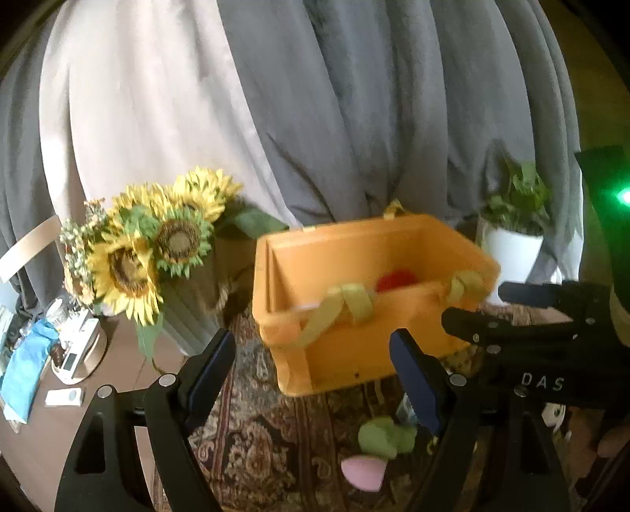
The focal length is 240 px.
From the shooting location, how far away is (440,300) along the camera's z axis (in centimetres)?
23.0

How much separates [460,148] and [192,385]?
1.781 ft

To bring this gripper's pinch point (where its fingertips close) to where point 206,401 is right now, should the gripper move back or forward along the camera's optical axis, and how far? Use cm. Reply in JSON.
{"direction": "back", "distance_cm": 5.7}

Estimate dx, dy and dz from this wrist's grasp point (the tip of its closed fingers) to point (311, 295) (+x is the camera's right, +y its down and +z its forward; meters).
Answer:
(-0.001, 0.012, 0.282)

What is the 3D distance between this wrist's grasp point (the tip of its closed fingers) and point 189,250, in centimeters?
15.2

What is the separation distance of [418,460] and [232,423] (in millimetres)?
228

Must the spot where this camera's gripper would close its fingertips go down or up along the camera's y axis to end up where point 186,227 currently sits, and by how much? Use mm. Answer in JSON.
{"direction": "up", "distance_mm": 75}

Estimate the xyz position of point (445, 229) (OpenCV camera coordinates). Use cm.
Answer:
(21.0, -6.0, 33.6)

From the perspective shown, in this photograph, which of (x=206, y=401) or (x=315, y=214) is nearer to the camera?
(x=206, y=401)

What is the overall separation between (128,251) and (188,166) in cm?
23.4

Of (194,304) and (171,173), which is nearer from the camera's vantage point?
(194,304)

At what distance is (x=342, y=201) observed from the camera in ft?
1.347

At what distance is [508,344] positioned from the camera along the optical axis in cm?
8.1

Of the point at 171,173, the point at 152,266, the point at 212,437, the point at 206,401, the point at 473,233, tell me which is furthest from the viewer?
the point at 473,233

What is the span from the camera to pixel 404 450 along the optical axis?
185 millimetres

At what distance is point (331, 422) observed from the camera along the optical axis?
0.246 metres

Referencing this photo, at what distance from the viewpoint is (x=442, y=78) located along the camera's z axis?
0.252 meters

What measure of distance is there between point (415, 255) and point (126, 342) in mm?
600

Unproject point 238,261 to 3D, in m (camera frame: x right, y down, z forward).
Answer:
(-0.148, -0.013, 0.471)

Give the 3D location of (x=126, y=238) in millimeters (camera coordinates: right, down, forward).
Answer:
(-171, -27, 174)

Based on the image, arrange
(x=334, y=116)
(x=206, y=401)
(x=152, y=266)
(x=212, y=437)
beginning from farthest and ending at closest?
(x=334, y=116), (x=212, y=437), (x=152, y=266), (x=206, y=401)

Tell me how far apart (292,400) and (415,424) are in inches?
6.07

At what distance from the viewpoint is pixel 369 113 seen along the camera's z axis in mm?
324

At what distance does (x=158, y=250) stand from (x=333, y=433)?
27.2 centimetres

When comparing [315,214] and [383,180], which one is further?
[315,214]

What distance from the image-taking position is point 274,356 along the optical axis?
28.3 centimetres

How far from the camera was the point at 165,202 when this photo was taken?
0.724ft
